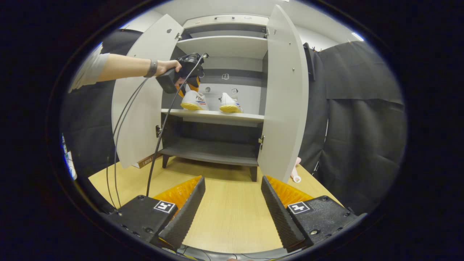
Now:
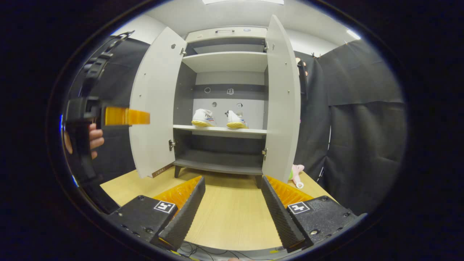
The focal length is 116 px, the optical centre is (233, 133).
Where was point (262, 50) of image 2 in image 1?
[262, 36]
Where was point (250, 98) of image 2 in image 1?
[246, 84]
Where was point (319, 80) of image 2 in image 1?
[319, 73]
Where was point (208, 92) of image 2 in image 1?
[202, 77]
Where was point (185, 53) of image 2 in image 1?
[180, 38]
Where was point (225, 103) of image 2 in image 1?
[219, 88]
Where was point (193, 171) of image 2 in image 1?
[183, 160]
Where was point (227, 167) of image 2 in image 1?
[219, 157]
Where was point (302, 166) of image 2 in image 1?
[299, 159]
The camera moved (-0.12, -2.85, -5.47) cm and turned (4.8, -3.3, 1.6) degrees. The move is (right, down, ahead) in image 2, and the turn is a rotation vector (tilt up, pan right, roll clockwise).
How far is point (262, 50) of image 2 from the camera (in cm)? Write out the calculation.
In image 1: (262, 36)
Lens distortion: too large to triangulate
Depth ≈ 57.8 cm
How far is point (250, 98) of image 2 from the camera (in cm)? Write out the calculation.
In image 1: (246, 84)
Lens distortion: too large to triangulate
Depth ≈ 73.5 cm
